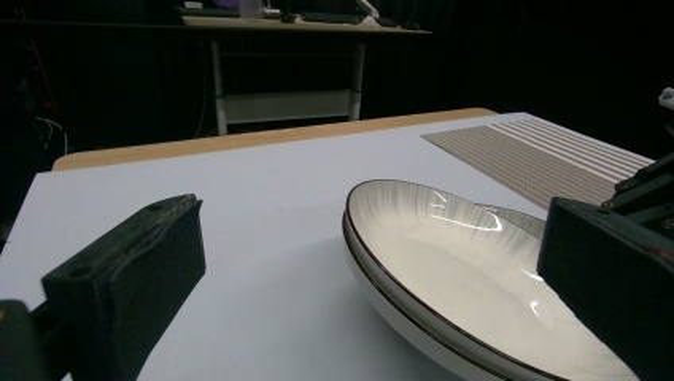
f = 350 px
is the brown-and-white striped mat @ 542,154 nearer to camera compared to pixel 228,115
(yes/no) Yes.
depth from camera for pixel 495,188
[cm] Close to 41.8 centimetres.
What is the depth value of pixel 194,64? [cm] The depth is 158.3 centimetres.
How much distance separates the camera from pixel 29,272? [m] The depth is 0.254 metres.
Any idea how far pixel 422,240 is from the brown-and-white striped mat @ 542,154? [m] I'd say 0.347 metres.
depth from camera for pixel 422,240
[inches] Approximately 11.1 inches.
